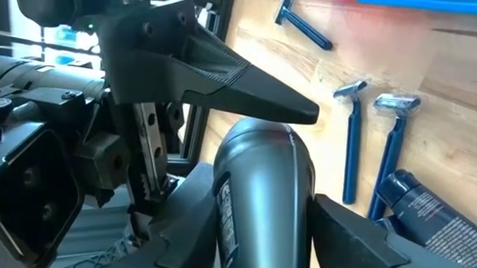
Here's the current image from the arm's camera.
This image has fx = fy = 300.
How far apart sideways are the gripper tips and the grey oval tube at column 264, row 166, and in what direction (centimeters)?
0.3 left
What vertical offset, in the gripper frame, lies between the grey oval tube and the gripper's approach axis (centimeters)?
2.0 up
